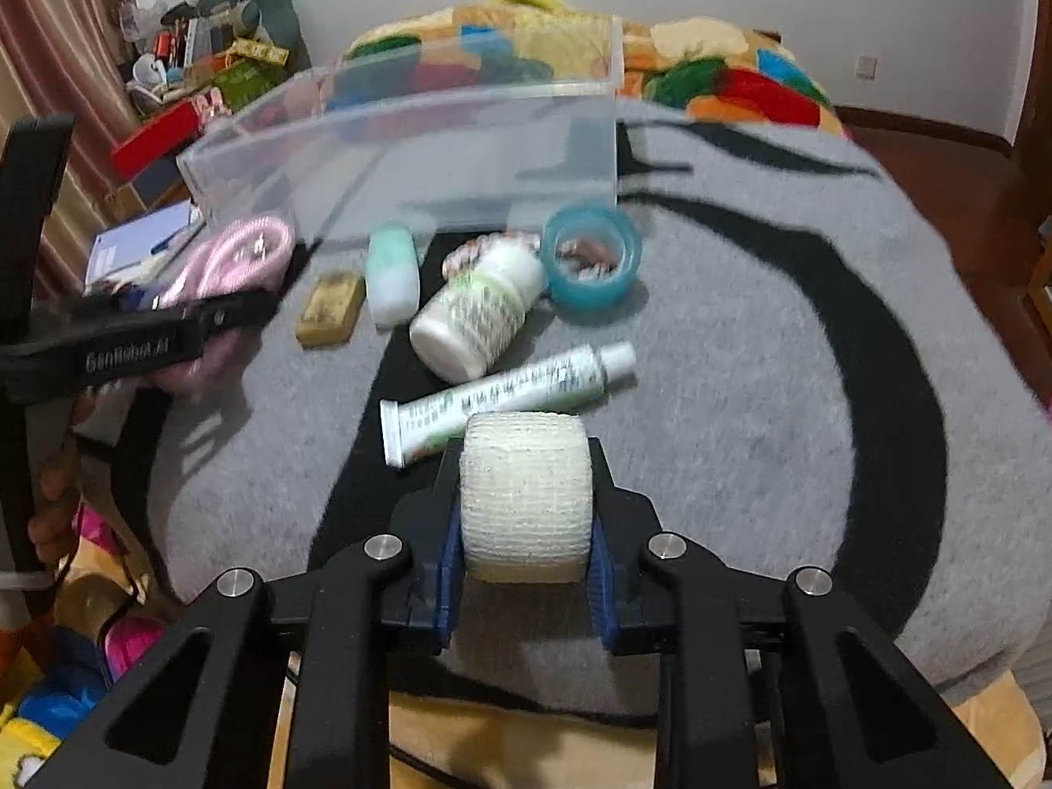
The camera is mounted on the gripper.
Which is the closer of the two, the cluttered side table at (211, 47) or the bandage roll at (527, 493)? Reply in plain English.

The bandage roll, by the look of it.

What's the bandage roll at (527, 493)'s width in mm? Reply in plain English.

I'd estimate 26 millimetres.

